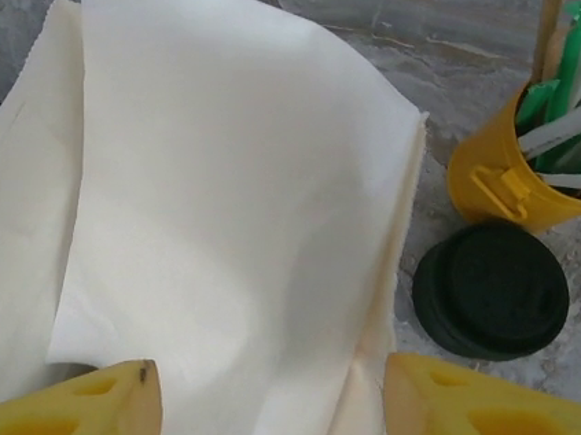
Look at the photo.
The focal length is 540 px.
### Find the straw pot. Give the pixel, then the depth in centimeters.
(506,188), 34.1 cm

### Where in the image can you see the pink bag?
I don't see any pink bag in this image.

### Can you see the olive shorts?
no

